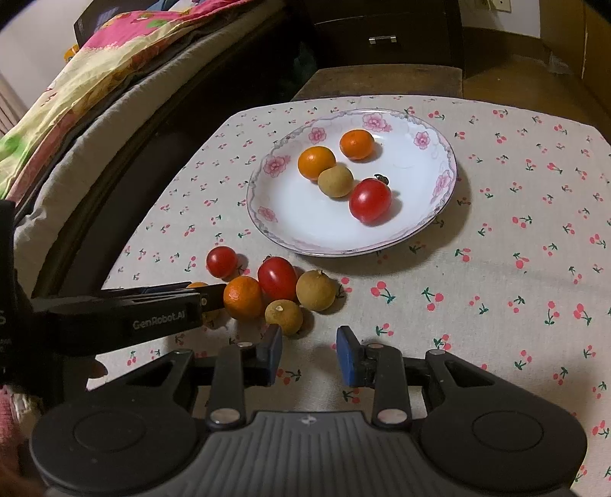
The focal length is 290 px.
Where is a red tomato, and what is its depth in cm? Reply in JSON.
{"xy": [277, 275], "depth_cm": 21.2}
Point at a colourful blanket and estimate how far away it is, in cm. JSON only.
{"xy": [130, 52], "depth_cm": 33.6}
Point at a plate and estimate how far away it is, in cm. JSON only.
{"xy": [289, 209], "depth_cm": 26.3}
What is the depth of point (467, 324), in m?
0.17
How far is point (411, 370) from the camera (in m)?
0.09
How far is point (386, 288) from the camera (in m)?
0.20
